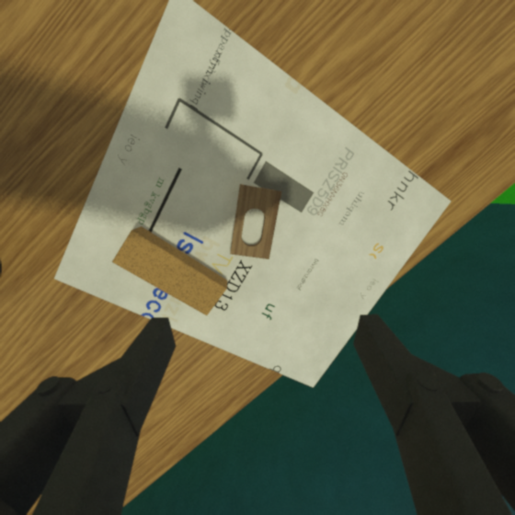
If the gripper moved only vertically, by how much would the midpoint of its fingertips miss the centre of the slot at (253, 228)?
about 0.7 inches
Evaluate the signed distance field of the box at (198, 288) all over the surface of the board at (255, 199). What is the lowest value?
about 1.2 inches
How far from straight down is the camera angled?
about 17 deg
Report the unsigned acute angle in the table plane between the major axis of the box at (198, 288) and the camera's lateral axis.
about 36 deg
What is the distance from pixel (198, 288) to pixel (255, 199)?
about 4.5 inches
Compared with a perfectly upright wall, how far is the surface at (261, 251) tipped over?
about 90 deg
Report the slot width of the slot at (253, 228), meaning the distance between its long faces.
about 0.9 inches
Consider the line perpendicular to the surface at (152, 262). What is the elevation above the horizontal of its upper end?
about 90 deg
